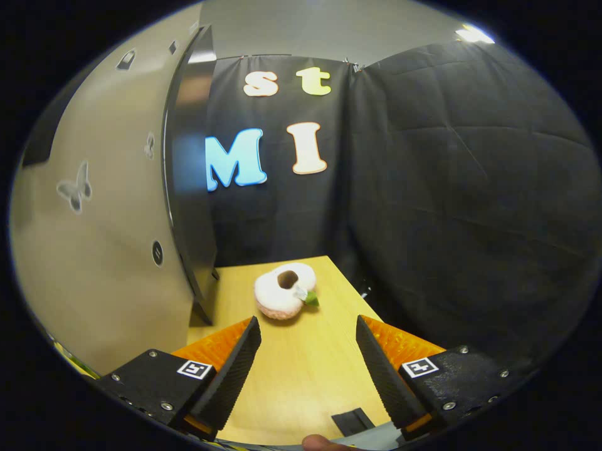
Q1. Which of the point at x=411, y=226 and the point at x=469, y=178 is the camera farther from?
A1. the point at x=411, y=226

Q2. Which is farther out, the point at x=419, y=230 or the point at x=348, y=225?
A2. the point at x=348, y=225

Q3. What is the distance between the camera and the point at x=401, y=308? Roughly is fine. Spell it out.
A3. seventy-three centimetres

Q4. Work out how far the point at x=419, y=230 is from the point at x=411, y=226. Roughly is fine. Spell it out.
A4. four centimetres

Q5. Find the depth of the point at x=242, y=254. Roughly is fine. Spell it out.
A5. ninety-two centimetres

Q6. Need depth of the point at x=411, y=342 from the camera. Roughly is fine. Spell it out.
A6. nine centimetres

